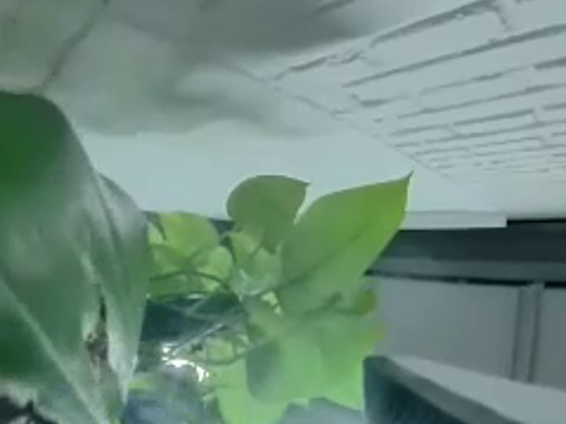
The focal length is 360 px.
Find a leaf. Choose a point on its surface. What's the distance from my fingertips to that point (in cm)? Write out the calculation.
Where the fingertips would meet: pixel (261, 348), depth ≈ 11.0 cm
Leaf: pixel (344, 228), depth ≈ 41.5 cm
Forward = object depth − fingertip depth = 41.5 − 11.0 = 30.5 cm
Right of the fingertips ≈ 12.1 cm
Down from the fingertips ≈ 0.0 cm
Total distance = √(forward² + right² + down²) = √(30.5² + 12.1² + 0.0²) = 32.8 cm
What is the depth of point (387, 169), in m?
0.799
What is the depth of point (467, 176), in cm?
81.2
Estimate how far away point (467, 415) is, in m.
0.056
